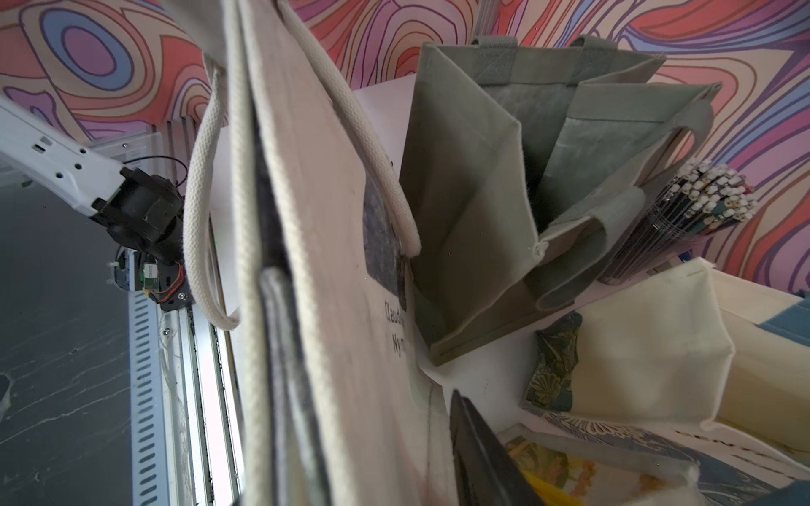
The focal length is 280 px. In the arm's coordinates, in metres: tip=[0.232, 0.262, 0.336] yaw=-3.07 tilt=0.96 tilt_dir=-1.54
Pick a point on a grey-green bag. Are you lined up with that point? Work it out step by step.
Grey-green bag: pixel (490, 123)
Going straight down, the gripper lands at: (377, 417)
Error right in the image ≈ 0.075 m
Error up in the image ≈ 0.183 m
Image right, in the arm's axes = (cos(yaw), sin(yaw)) = (cos(-3.07), sin(-3.07)) = (-0.997, -0.072)
Image up, in the arm's axes = (-sin(yaw), cos(yaw)) = (0.072, -0.997)
Move = error right * image right + error up * image up = 0.075 * (-0.997, -0.072) + 0.183 * (0.072, -0.997) = (-0.062, -0.188) m
New position = tip + move = (0.232, 0.262) + (-0.062, -0.188) = (0.170, 0.074) m
Distance to move = sqrt((-0.062)^2 + (-0.188)^2) = 0.198 m
Lined up (within 0.02 m)? 0.198 >= 0.02, so no
